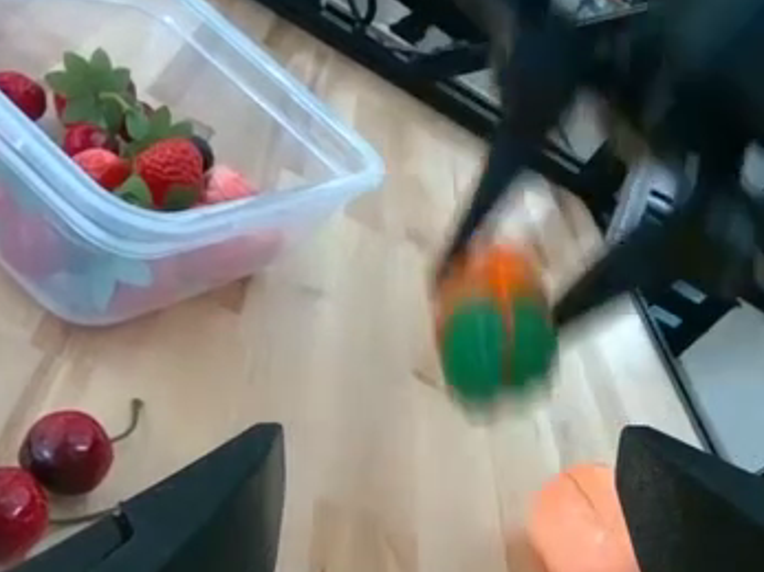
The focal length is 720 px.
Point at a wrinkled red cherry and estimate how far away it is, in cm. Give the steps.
Position in the image: (67, 445)
Endpoints: (47, 416), (112, 457)
Apparent size = √((112 − 47)² + (457 − 416)²) = 77 px
Actual size ≈ 2.2 cm
Depth = focal length × actual size / apparent size = 720 × 2.2 / 77 = 20.6 cm
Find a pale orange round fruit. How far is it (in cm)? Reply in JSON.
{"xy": [582, 542], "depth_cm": 28.1}
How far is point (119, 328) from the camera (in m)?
0.27
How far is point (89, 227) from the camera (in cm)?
22.2
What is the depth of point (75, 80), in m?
0.33
